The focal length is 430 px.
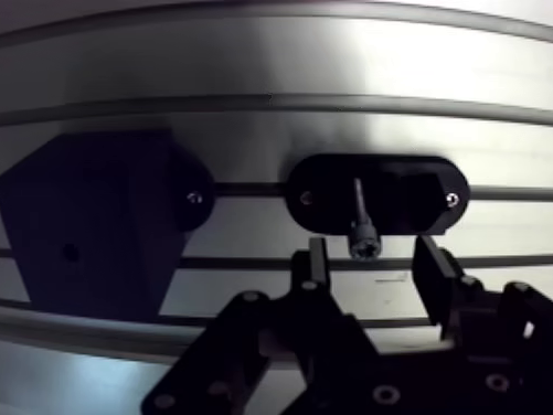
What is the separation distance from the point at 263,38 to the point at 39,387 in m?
0.351

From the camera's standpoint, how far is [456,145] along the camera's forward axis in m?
0.220

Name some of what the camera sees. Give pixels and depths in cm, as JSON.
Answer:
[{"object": "slim metal bolt", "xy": [361, 221], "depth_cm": 19.6}, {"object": "black angular block", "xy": [85, 232], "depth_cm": 17.4}, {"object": "black oval holder", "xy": [422, 185], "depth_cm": 21.2}]

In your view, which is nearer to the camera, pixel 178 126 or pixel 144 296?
pixel 144 296

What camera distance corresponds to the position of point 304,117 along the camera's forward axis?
0.219 metres

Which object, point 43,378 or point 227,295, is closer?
point 227,295

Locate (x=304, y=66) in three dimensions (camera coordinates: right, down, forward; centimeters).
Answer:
(1.4, -7.1, 20.6)

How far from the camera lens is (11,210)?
17.1 cm

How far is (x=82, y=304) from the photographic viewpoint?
19.2cm

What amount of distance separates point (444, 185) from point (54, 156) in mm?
207

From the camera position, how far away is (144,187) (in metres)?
0.182

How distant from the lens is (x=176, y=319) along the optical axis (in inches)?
11.33

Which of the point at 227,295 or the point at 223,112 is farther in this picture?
the point at 227,295

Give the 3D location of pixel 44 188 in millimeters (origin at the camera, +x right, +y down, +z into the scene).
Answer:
(-102, -9, 166)

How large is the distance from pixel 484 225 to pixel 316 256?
14.2 centimetres

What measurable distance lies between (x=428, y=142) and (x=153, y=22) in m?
0.161

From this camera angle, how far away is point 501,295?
5.03 inches

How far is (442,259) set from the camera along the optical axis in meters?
0.150
